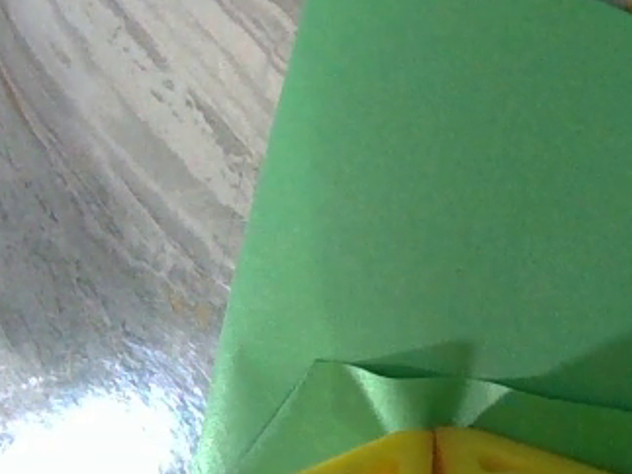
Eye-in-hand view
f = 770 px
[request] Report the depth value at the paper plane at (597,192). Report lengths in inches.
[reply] Its depth is about 2.7 in.
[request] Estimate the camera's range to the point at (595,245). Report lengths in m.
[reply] Looks like 0.070 m.
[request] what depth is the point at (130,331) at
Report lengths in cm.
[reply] I'd estimate 14.8 cm.
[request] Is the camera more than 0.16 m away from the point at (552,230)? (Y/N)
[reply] N
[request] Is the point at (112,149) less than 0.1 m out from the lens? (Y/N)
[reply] N
